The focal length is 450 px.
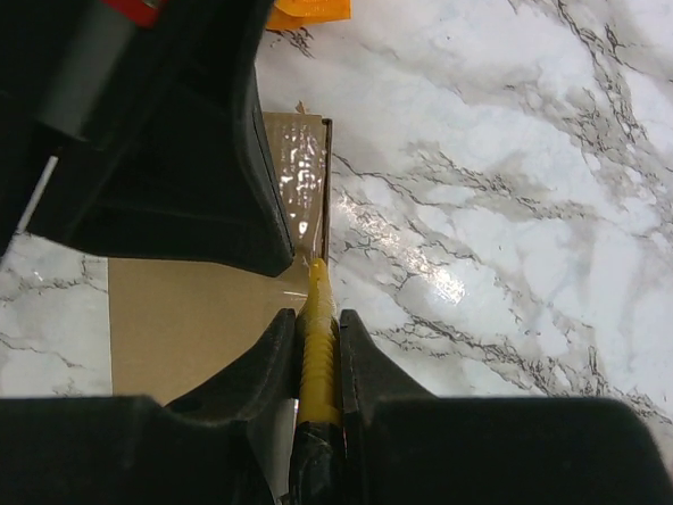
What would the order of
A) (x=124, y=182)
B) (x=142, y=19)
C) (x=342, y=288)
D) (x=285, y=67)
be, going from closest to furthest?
(x=142, y=19) → (x=124, y=182) → (x=285, y=67) → (x=342, y=288)

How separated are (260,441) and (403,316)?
0.695 ft

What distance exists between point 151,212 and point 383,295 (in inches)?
6.45

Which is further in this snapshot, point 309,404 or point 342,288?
point 342,288

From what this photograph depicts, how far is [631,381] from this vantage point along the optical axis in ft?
0.990

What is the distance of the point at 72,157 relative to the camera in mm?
99

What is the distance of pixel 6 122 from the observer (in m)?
0.081

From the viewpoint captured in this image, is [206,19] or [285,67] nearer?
[206,19]

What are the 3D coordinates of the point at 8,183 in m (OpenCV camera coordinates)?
(-0.069, -0.014, 0.093)

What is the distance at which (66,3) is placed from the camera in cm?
6.7

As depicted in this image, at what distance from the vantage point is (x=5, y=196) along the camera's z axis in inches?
3.78

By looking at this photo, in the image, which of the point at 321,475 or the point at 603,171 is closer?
the point at 321,475

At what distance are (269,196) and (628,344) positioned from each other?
0.279 metres

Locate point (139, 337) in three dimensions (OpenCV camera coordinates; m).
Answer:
(-0.089, 0.038, 0.201)

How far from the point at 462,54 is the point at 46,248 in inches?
10.02

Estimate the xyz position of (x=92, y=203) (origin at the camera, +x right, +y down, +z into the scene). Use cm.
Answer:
(-6.2, -1.3, 11.3)

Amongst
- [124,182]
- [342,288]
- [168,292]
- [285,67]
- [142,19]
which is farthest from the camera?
[342,288]

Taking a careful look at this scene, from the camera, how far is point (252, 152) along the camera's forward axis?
0.121 m

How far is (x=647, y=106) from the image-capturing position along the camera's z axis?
0.272 metres

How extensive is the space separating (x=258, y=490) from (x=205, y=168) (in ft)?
0.274

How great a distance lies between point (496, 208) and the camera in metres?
0.270

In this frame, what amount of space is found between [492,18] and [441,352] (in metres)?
0.198

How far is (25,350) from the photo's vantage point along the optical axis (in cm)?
24.8
